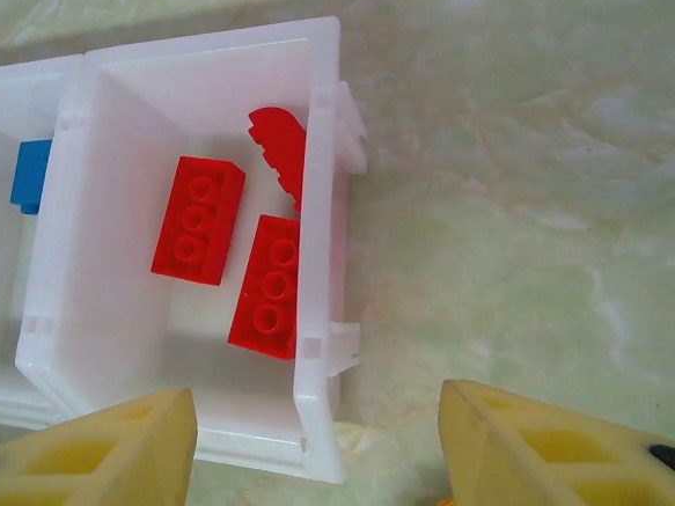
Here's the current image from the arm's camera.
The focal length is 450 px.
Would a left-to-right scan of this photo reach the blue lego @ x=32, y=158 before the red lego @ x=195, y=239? yes
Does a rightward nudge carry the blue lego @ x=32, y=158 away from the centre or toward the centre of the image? toward the centre
